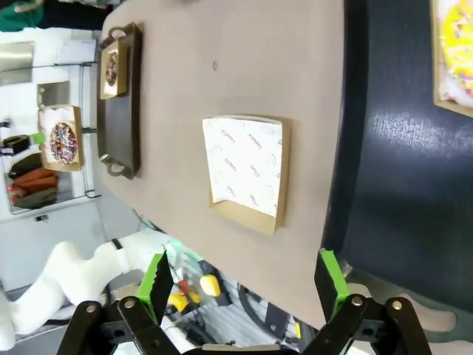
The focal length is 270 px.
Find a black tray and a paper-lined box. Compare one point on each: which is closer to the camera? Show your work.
Black tray: at (117, 112), depth: about 68.3 cm
Paper-lined box: at (247, 147), depth: about 37.2 cm
Depths: 37.2 < 68.3
Answer: paper-lined box
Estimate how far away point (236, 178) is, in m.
0.404
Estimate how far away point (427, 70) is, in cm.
19.2
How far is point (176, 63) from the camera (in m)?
0.461
